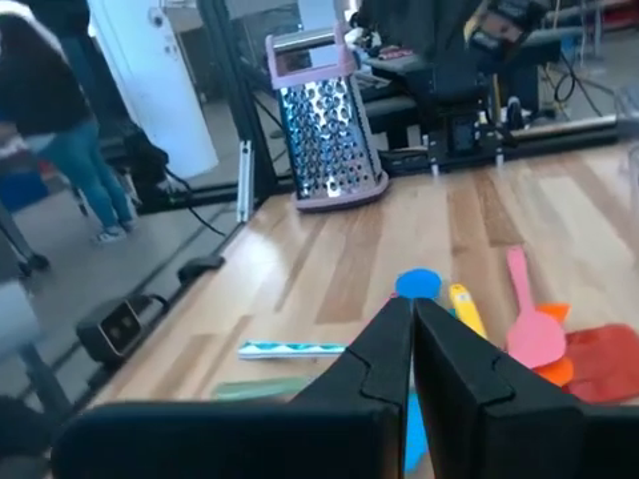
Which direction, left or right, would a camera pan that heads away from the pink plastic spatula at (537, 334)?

Left

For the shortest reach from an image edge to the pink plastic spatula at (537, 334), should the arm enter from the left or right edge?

Right

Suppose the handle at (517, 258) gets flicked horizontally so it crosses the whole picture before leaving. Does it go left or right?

Left

